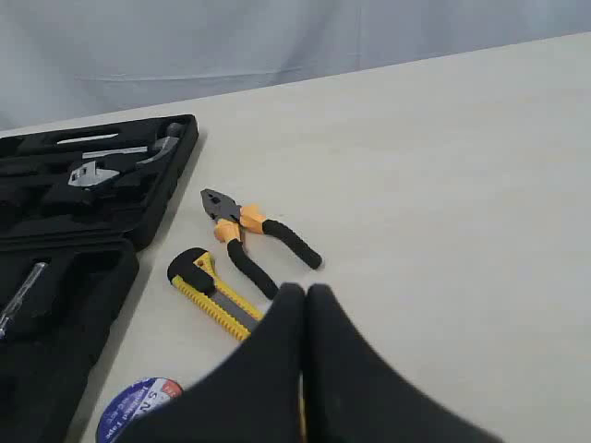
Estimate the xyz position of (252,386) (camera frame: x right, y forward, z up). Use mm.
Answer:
(-6, 68, -27)

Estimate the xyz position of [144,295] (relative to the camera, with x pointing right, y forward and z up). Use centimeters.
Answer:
(-11.8, 35.9, -7.3)

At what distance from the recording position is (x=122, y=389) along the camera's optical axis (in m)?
0.296

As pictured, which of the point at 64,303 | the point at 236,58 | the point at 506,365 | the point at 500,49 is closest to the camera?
the point at 506,365

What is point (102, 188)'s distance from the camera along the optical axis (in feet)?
1.519

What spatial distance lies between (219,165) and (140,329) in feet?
0.696

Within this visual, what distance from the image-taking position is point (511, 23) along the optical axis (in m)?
0.758

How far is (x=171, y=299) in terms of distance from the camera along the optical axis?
1.150 ft

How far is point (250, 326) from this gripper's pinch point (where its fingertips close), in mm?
196

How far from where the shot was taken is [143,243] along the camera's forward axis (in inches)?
15.74

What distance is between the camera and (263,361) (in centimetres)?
7.7

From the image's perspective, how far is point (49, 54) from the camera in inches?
36.74

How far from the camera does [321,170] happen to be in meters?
0.453

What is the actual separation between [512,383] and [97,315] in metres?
0.265

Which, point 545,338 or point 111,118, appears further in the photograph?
point 111,118

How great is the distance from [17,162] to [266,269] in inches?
14.45

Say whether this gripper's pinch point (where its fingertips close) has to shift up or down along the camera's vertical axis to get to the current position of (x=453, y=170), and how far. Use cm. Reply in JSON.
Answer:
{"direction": "up", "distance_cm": 6.4}

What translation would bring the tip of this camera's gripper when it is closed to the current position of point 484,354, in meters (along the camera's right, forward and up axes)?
(0.111, 0.152, -0.056)

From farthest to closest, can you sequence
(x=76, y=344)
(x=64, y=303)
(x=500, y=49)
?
(x=500, y=49) > (x=64, y=303) > (x=76, y=344)

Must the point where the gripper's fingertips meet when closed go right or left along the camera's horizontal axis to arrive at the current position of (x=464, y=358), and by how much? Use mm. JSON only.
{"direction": "right", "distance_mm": 99}

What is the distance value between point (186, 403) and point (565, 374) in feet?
0.863

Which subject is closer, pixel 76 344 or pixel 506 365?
pixel 506 365

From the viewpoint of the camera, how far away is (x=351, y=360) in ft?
0.260

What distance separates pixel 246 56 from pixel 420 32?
0.381m

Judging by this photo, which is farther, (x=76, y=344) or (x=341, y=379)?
(x=76, y=344)

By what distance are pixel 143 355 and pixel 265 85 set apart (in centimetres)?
82.5

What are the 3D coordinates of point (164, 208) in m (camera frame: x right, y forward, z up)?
(-0.125, 0.440, -0.005)
